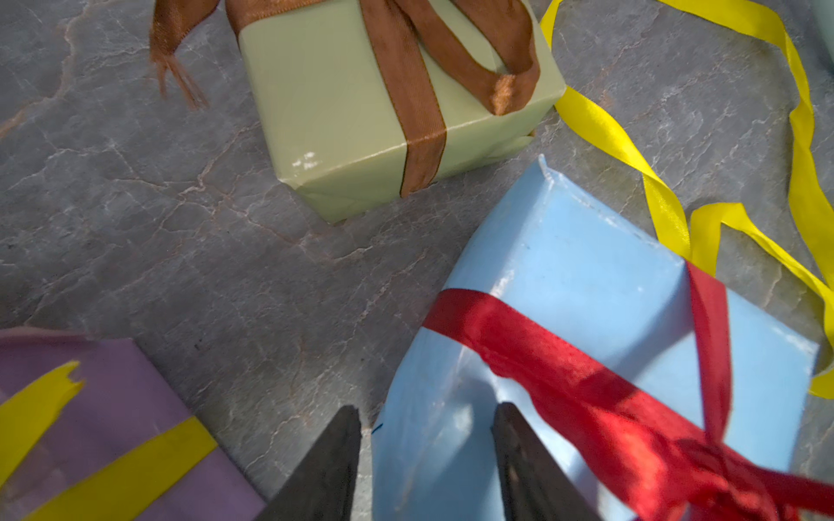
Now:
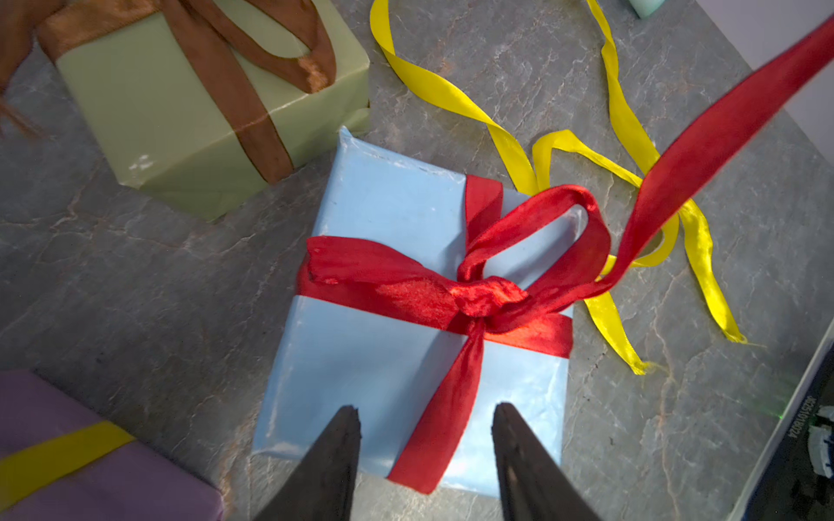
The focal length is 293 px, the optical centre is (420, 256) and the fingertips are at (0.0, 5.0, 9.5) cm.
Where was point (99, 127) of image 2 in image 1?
[270, 111]
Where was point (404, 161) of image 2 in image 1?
[617, 219]
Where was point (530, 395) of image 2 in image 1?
out of view
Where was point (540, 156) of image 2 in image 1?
[705, 229]
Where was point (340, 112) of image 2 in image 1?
[507, 138]
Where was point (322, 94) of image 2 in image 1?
[506, 117]
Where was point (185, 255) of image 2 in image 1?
[299, 254]
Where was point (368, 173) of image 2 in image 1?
[570, 220]
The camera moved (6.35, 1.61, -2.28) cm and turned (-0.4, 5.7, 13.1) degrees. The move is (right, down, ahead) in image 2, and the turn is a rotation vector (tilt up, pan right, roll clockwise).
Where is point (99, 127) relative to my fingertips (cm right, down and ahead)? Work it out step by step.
Match in image 1: (270, 111)
Lens distortion: small
With the camera's turn undone = (270, 111) rotated by (0.4, -5.7, -13.1) degrees = (199, 143)
Parallax in x = 199 - 99 = 100 px
Pixels from centre = 199 - 420 = -221 px
Depth = (focal length · move right - pixels from centre · move ahead) / parallax = (293 · 6.35 - (-221) · (-2.28)) / 100 = (1860.55 - 503.88) / 100 = 1356.67 / 100 = 13.6 cm
Right of the camera ≈ -15.0 cm
Down from the camera ≈ -5.6 cm
From the fingertips = (right, down, depth) - fingertips = (-15.0, -5.6, 13.6) - (0.0, 5.0, 9.5) = (-15.0, -10.6, 4.1) cm
Is that point where the fingertips would close? no
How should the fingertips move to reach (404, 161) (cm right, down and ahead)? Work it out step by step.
Match in image 1: (617, 219)
Lens distortion: small
With the camera's turn undone = (617, 219) rotated by (0.4, -5.7, -13.1) degrees = (565, 181)
Parallax in x = 565 - 404 = 161 px
Pixels from centre = 565 - 420 = 145 px
Depth = (focal length · move right - pixels from centre · move ahead) / parallax = (293 · 6.35 - 145 · (-2.28)) / 161 = (1860.55 - (-330.6)) / 161 = 2191.15 / 161 = 13.6 cm
Right of the camera ≈ -0.7 cm
Down from the camera ≈ -4.2 cm
From the fingertips = (right, down, depth) - fingertips = (-0.7, -4.2, 13.6) - (0.0, 5.0, 9.5) = (-0.7, -9.2, 4.1) cm
Is that point where the fingertips would close? no
